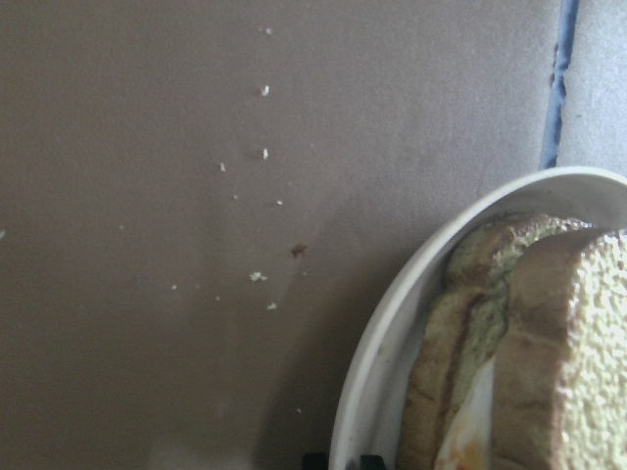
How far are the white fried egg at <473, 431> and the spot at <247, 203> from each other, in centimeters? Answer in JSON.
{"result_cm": 9.5}
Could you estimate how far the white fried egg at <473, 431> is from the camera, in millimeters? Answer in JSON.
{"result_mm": 133}
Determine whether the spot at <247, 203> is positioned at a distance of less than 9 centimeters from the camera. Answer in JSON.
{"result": false}
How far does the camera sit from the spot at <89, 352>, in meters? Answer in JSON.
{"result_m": 0.123}
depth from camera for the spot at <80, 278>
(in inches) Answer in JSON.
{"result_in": 4.8}
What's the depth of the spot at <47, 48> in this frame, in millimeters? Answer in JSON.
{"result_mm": 115}
